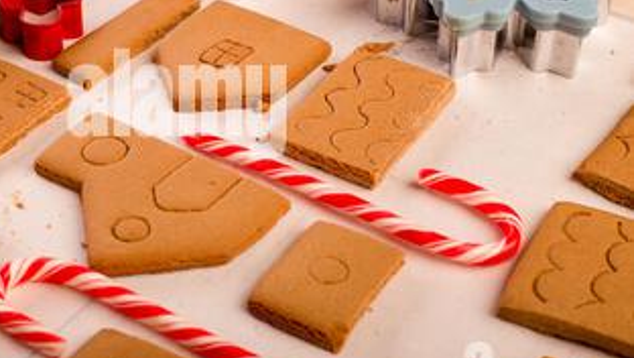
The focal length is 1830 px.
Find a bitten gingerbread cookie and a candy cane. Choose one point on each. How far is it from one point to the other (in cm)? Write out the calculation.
Bitten gingerbread cookie: pixel (157, 200), depth ≈ 64.3 cm
Candy cane: pixel (145, 318), depth ≈ 60.5 cm
Difference across the image ≈ 3.8 cm
Depth difference = 64.3 - 60.5 = 3.8 cm
Distance = sqrt(difference across the image^2 + depth difference^2) = sqrt(3.8^2 + 3.8^2) = 5.4 cm
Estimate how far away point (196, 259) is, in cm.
62.4
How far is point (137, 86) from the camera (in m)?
0.703
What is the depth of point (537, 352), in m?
0.593
